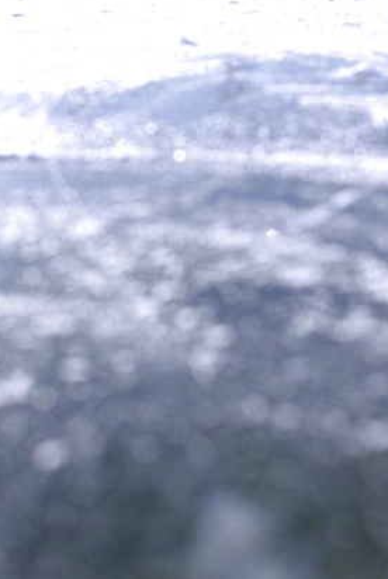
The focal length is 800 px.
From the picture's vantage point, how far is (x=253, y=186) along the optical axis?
1.42 meters

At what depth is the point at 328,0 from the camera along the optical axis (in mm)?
3525

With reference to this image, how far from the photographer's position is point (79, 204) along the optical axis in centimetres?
137

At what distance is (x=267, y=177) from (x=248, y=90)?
679 millimetres

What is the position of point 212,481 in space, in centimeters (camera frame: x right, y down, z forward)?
(1, 16, 73)

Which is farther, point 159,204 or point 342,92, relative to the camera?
point 342,92

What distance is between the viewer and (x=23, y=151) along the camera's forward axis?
168 cm

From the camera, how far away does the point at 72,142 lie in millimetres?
1714

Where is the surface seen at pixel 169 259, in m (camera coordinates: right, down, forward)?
(-0.04, -0.05, 1.14)

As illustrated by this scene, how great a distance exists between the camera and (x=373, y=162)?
1501 mm

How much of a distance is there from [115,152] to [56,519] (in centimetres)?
105

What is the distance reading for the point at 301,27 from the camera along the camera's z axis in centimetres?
290

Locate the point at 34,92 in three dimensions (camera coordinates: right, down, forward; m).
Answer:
(-0.45, -0.55, 2.18)

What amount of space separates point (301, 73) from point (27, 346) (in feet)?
5.02

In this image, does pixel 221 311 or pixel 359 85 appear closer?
pixel 221 311

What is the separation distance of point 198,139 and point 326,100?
1.37ft

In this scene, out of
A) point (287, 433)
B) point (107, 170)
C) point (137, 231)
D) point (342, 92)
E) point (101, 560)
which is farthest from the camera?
point (342, 92)

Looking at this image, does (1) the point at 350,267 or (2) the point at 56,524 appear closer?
(2) the point at 56,524

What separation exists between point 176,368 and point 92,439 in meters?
0.14

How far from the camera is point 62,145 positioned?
1699 millimetres

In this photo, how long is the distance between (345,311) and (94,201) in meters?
0.55

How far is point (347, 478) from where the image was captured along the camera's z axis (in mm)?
732

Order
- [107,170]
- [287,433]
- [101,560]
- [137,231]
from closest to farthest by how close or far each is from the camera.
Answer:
[101,560] < [287,433] < [137,231] < [107,170]
